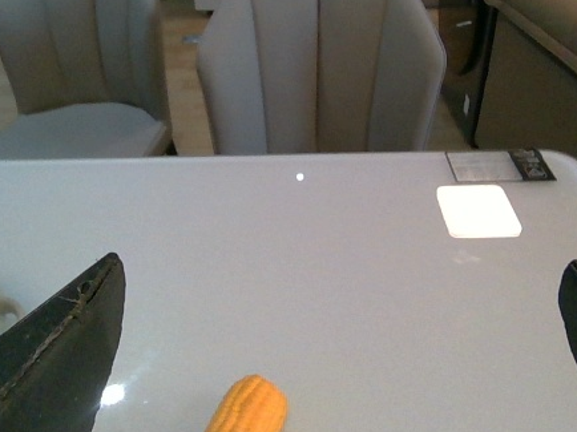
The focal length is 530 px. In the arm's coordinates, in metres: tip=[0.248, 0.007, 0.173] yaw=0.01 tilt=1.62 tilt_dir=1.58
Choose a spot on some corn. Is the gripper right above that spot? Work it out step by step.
Corn: at (238, 427)
Going straight down, the gripper lands: below the image
Error right in the image ≈ -0.059 m
Error up in the image ≈ 0.165 m
Image right, in the arm's axes = (cos(yaw), sin(yaw)) = (cos(0.01), sin(0.01)) = (1.000, 0.010)
Image up, in the arm's axes = (-sin(yaw), cos(yaw)) = (-0.010, 1.000)
Move = error right · image right + error up · image up = -0.059 · (1.000, 0.010) + 0.165 · (-0.010, 1.000) = (-0.061, 0.164) m
Goal = tip + move = (0.248, 0.007) + (-0.061, 0.164) = (0.187, 0.171) m
Length of the move = √((-0.061)² + 0.164²) = 0.175 m
Lined up (within 0.02 m)? 0.175 ≥ 0.02, so no
